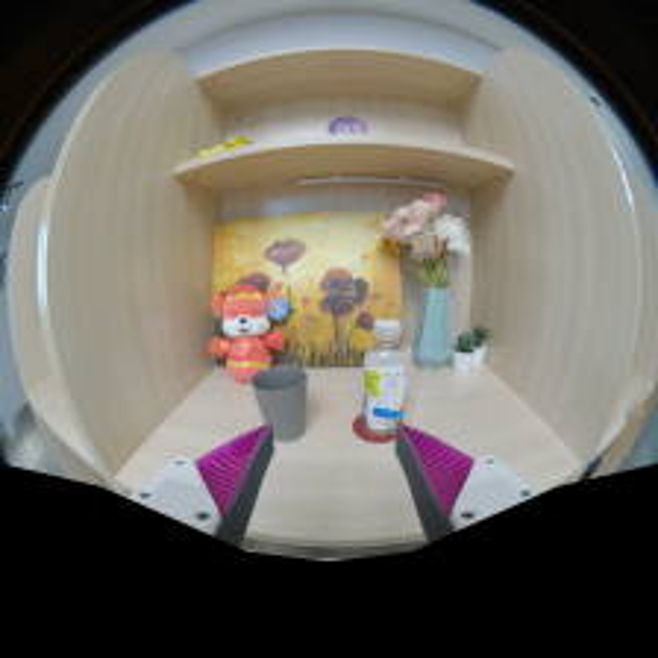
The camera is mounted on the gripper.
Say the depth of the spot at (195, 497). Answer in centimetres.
around 6.8 centimetres
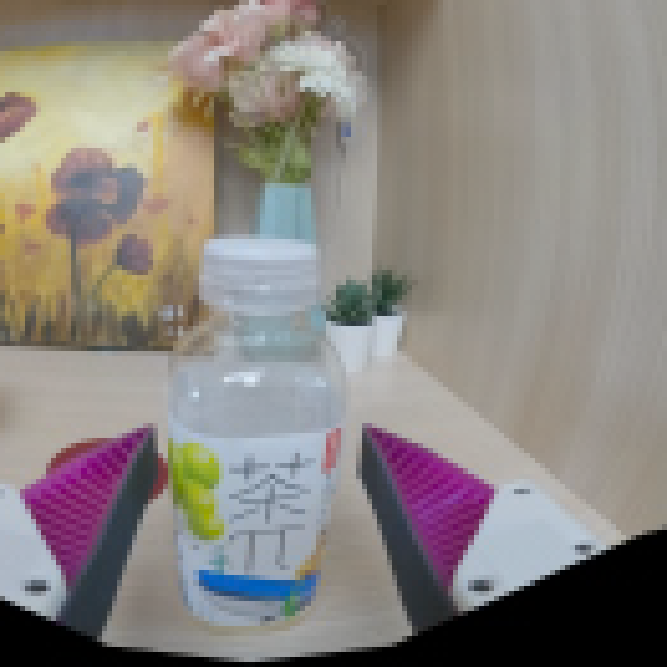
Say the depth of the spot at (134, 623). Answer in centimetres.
around 16.5 centimetres
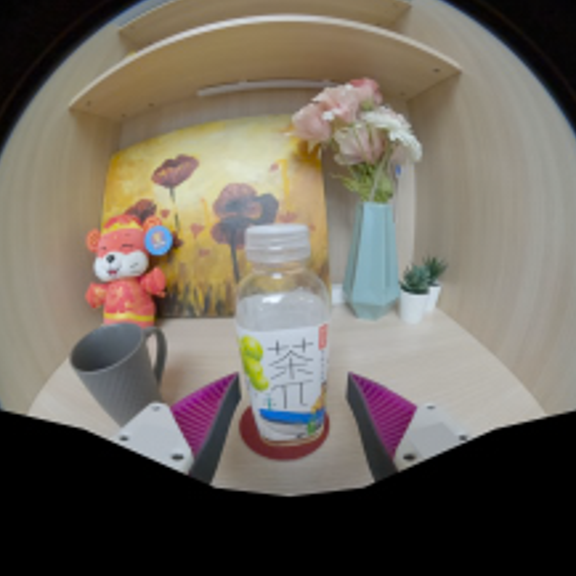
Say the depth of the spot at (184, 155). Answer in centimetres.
around 37.6 centimetres
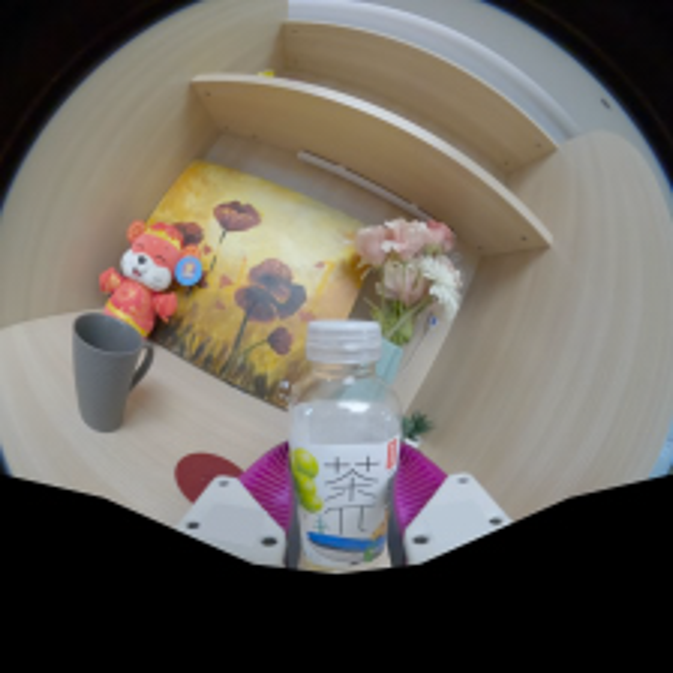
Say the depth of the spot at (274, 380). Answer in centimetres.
around 46.3 centimetres
